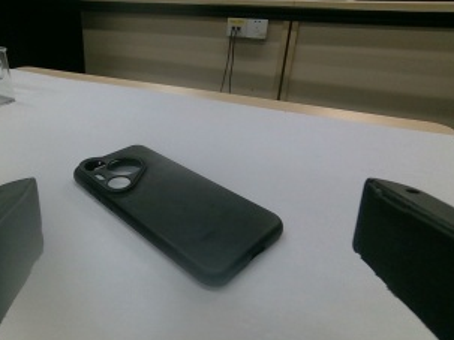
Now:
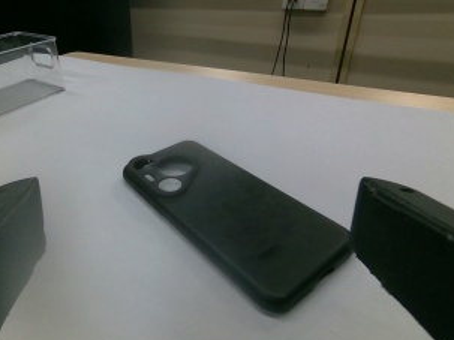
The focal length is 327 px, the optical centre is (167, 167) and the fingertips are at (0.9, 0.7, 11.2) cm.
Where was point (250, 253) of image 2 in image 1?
[192, 237]
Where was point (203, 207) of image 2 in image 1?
[149, 201]
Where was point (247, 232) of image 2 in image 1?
[190, 220]
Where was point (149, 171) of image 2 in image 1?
[99, 172]
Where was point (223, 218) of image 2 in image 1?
[168, 209]
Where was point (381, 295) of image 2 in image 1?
[306, 268]
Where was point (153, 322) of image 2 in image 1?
[101, 303]
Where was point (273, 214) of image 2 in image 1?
[213, 204]
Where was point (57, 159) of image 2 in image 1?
[7, 164]
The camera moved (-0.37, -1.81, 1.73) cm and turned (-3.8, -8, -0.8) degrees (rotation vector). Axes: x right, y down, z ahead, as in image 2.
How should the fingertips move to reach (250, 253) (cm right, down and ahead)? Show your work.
Match in image 1: (192, 237)
Lens distortion: small
Without the rotation = (192, 237) rotated by (3.8, 8, 0.8) degrees = (237, 216)
Parallax in y = 216 - 253 = -37 px
Pixels from centre = 216 - 167 = 49 px
Depth = (focal length * move down - pixels from centre * move ahead) / parallax = (327 * (-1.81) - 49 * 1.73) / (-37) = (-591.87 - 84.77) / (-37) = -676.64 / (-37) = 18.3 cm
Right of the camera = (x - centre x) * depth / focal length = (250 - 167) * 18.3 / 327 = 4.6 cm
Down from the camera = (y - centre y) * depth / focal length = (253 - 167) * 18.3 / 327 = 4.8 cm
Offset = (right, down, depth) - fingertips = (4.6, 4.8, 18.3) - (0.9, 0.7, 11.2) = (3.7, 4.1, 7.1) cm
If I closed now, would that point be between the fingertips? no
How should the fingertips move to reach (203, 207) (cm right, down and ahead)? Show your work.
Match in image 1: (149, 201)
Lens distortion: small
Without the rotation = (149, 201) rotated by (3.8, 8, 0.8) degrees = (194, 179)
Parallax in y = 179 - 207 = -28 px
Pixels from centre = 179 - 167 = 12 px
Depth = (focal length * move down - pixels from centre * move ahead) / parallax = (327 * (-1.81) - 12 * 1.73) / (-28) = (-591.87 - 20.76) / (-28) = -612.63 / (-28) = 21.9 cm
Right of the camera = (x - centre x) * depth / focal length = (203 - 167) * 21.9 / 327 = 2.4 cm
Down from the camera = (y - centre y) * depth / focal length = (207 - 167) * 21.9 / 327 = 2.7 cm
Offset = (right, down, depth) - fingertips = (2.4, 2.7, 21.9) - (0.9, 0.7, 11.2) = (1.5, 2.0, 10.7) cm
If I closed now, would that point be between the fingertips? no
